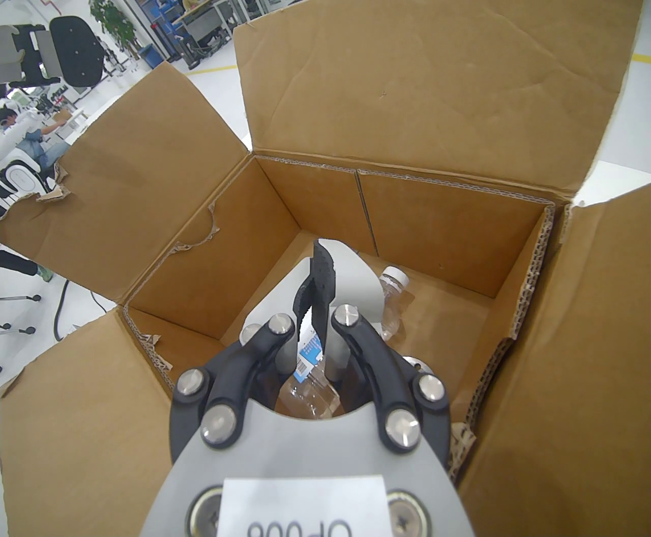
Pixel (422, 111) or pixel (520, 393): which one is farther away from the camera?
pixel (422, 111)
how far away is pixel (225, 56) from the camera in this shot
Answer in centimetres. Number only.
367.0
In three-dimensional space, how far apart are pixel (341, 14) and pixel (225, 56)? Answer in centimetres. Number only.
486.2
